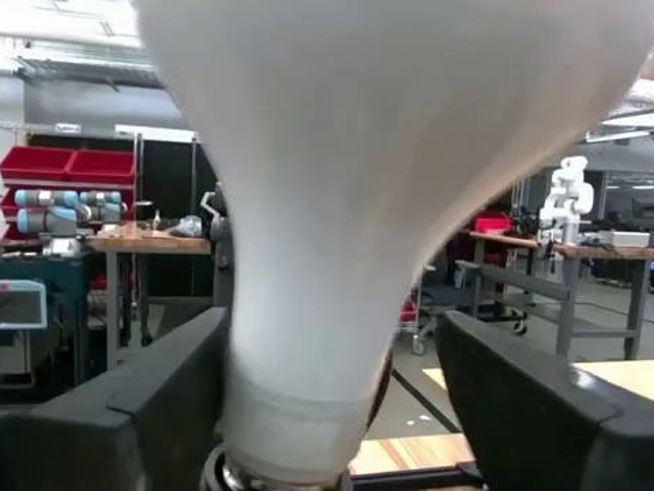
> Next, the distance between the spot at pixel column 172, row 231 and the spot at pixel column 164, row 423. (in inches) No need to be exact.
87 in
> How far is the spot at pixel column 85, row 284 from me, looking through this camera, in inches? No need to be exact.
76 in
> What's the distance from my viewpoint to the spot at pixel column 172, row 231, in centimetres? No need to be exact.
214 cm
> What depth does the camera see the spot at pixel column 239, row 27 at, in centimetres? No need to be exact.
6 cm
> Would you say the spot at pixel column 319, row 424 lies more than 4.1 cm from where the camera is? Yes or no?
Yes
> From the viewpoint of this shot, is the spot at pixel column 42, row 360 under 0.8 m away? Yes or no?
No
